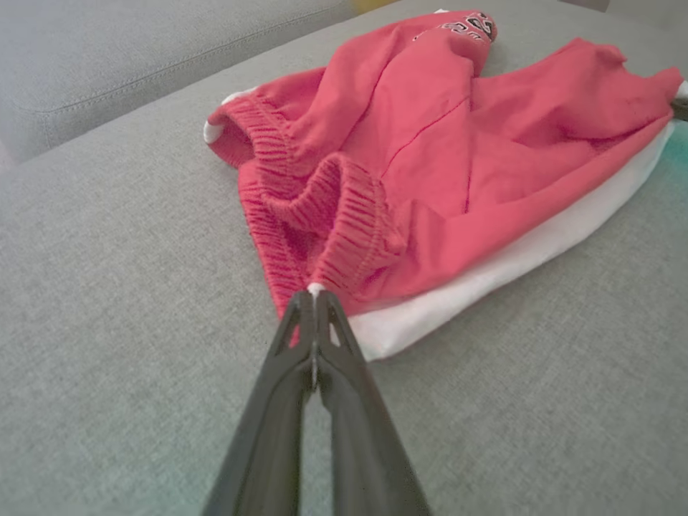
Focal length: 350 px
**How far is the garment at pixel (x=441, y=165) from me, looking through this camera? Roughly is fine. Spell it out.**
Eighteen centimetres.

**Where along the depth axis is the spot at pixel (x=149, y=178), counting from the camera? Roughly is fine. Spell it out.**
Twenty centimetres.

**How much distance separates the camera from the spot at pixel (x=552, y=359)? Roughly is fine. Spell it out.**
Fifteen centimetres.

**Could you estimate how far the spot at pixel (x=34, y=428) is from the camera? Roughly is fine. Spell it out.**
Eleven centimetres.

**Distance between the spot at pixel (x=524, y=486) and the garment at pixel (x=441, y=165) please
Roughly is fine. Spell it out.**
Fourteen centimetres.

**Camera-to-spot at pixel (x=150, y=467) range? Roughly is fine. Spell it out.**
Eleven centimetres.

